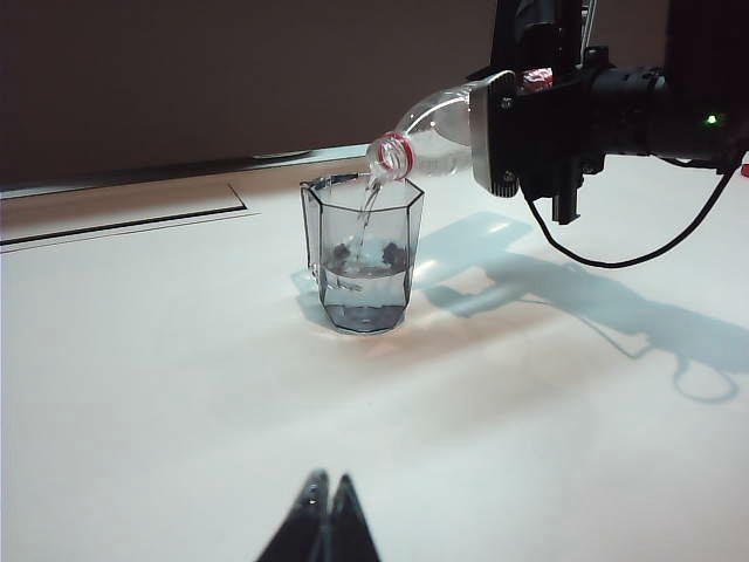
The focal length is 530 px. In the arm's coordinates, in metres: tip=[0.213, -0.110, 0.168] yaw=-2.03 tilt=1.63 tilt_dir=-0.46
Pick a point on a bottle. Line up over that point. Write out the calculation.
Bottle: at (427, 145)
Going straight down, the gripper lands: below the image
Gap right in the image ≈ 0.039 m
Gap up in the image ≈ 0.312 m
Image right, in the arm's axes = (cos(yaw), sin(yaw)) = (cos(-2.03), sin(-2.03)) = (-0.443, -0.896)
Image up, in the arm's axes = (-sin(yaw), cos(yaw)) = (0.896, -0.443)
Move = gap right × image right + gap up × image up = 0.039 × (-0.443, -0.896) + 0.312 × (0.896, -0.443) = (0.262, -0.173) m
New position = tip + move = (0.213, -0.110) + (0.262, -0.173) = (0.475, -0.283) m
Length of the move = √(0.262² + (-0.173)²) = 0.314 m
Lined up before moving (within 0.02 m)? 0.314 ≥ 0.02, so no
